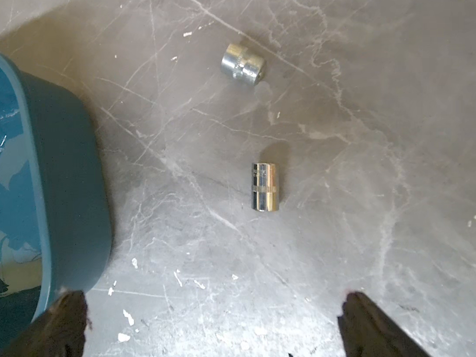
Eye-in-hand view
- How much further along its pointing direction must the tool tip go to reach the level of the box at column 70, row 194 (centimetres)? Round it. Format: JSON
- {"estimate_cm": 7}
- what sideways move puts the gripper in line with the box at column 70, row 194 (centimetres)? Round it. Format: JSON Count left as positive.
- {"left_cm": 8}
